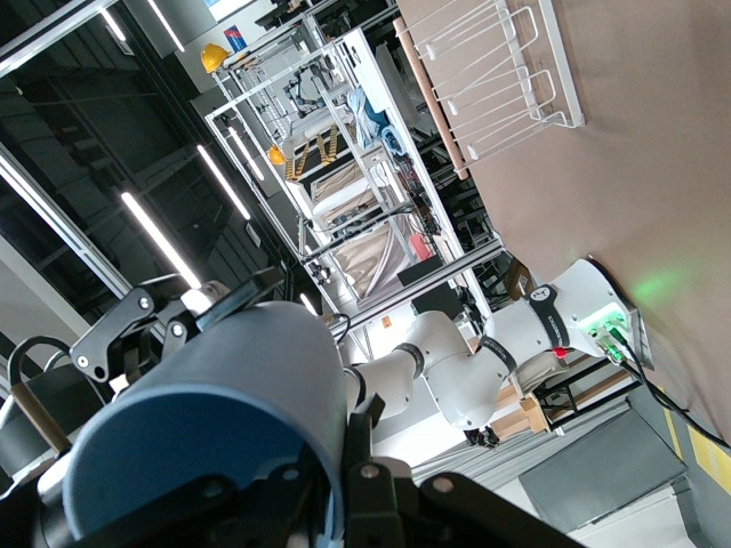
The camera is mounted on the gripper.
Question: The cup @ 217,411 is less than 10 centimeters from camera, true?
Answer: no

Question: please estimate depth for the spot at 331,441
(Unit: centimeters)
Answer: 12.1

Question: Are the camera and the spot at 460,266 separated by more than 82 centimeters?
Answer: yes

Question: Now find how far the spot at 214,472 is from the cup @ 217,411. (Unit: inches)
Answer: 0.9

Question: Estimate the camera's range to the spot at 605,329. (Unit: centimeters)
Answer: 80.3

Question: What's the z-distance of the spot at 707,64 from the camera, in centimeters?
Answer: 40.1

